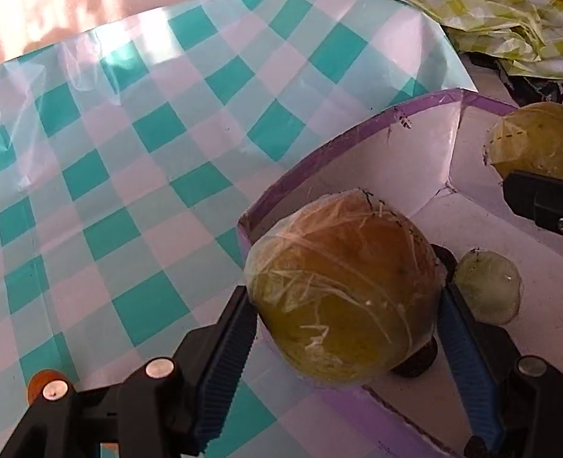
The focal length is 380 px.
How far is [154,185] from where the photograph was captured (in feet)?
1.362

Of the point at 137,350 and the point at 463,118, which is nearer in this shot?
the point at 137,350

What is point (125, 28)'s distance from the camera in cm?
44.4

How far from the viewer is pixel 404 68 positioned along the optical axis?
1.133 ft

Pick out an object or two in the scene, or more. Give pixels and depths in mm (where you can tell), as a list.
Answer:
- small orange (46,377)
- greener wrapped fruit (545,151): 116 mm
- box (350,158): 258 mm
- brownish plastic-wrapped fruit (344,288): 96 mm
- small pale green fruit (489,294): 236 mm

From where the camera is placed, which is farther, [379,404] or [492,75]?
[492,75]

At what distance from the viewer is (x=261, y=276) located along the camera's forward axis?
110 millimetres

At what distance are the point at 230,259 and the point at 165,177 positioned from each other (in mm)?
151

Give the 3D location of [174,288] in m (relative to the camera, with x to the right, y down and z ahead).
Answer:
(-0.092, 0.051, 0.316)

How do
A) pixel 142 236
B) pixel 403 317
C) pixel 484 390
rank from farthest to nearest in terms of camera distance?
pixel 142 236, pixel 403 317, pixel 484 390

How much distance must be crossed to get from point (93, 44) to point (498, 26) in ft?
3.202

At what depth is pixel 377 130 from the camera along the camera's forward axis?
0.873 feet

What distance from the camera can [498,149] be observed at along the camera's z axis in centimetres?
13.4

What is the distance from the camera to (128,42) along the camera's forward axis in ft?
1.482

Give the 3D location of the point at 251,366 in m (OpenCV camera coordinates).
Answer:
(-0.024, 0.098, 0.260)

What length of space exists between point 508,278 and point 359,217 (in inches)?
7.71

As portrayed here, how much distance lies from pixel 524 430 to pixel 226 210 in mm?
342

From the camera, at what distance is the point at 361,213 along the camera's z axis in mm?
110
